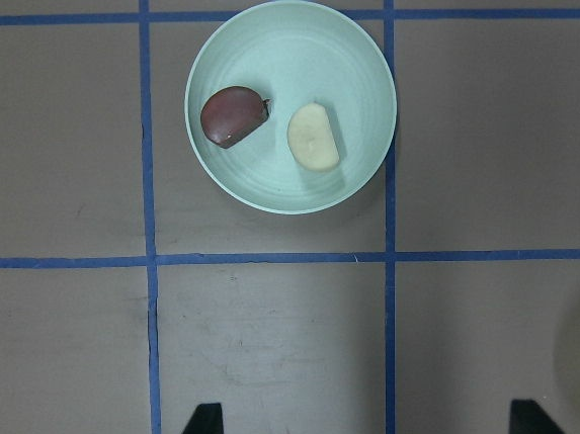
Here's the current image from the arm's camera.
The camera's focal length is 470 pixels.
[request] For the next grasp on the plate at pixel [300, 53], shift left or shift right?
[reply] left
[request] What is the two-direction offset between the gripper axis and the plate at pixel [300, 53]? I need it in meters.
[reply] left: 0.039 and up: 0.213
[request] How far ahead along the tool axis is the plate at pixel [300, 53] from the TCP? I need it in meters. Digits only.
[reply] 0.324
